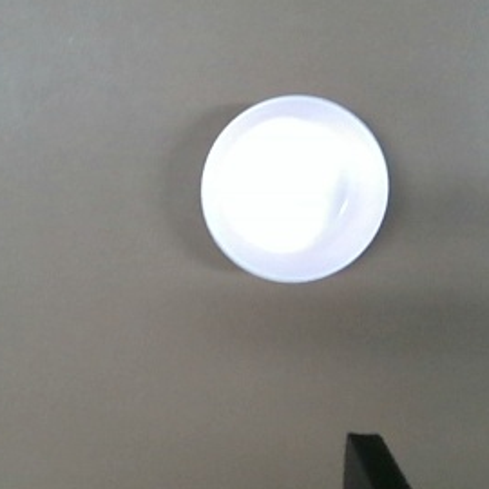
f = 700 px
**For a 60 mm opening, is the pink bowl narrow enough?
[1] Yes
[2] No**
[2]

